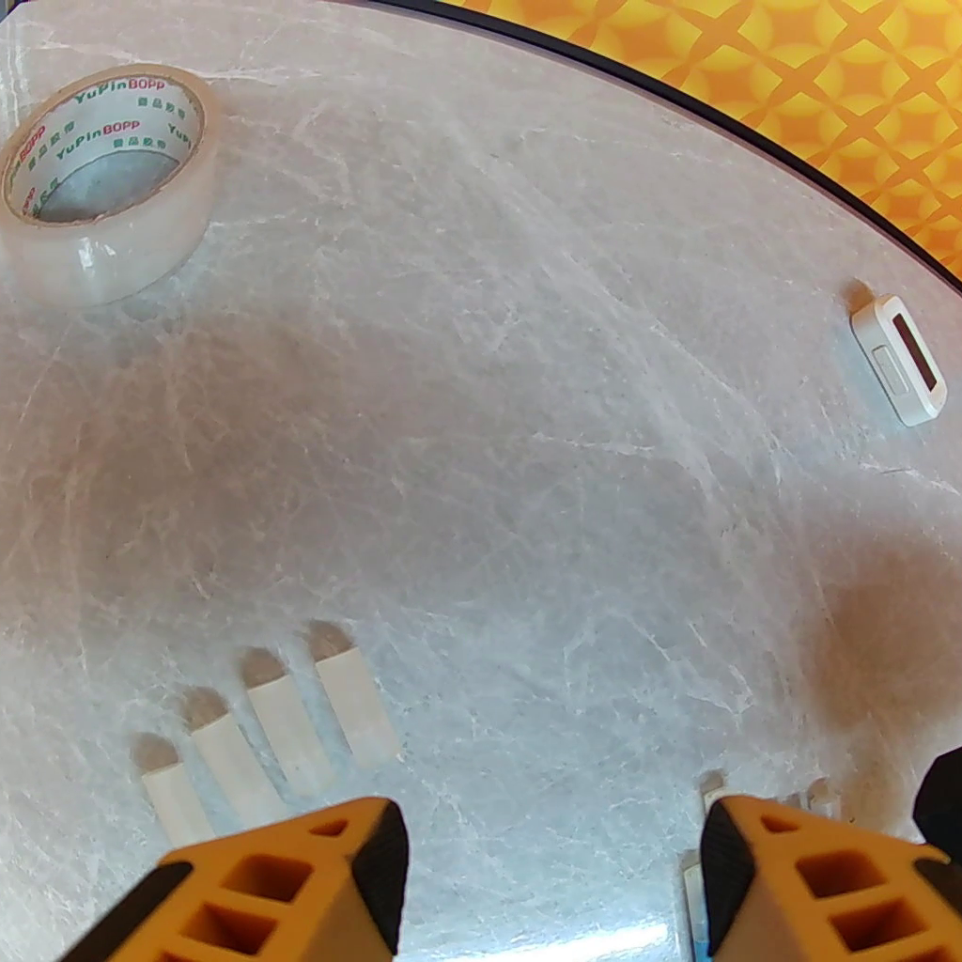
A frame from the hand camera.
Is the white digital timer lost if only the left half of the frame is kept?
yes
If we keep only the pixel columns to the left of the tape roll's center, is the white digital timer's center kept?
no
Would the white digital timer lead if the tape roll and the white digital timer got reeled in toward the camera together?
no
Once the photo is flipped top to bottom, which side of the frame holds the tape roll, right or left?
left
